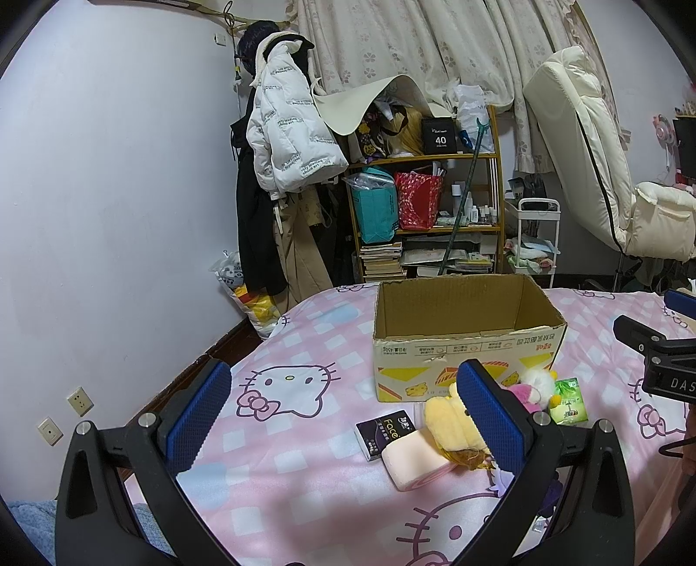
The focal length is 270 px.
Query: What is the depth value of the spot at <404, 145>?
Result: 105.1 cm
Query: Is the spot at <200, 435> farther from the camera than the spot at <373, 150>, or is it the other way around?
Result: The spot at <373, 150>
Query: how far is it the spot at <373, 150> to the spot at <200, 435>
Result: 119.7 cm
Query: Need depth of the spot at <168, 360> from the camera.
Result: 95.0 cm
Query: What's the camera depth reading for the spot at <226, 236>?
Result: 122.5 cm
Query: What depth would a depth sensor at the camera report for the spot at <197, 175>?
Result: 104.2 cm
Query: Depth of the spot at <401, 235> from the viewer?
Result: 121.2 cm
Query: Please compute the straight-line distance between the spot at <226, 236> and the spot at <168, 360>.
Result: 65.7 cm
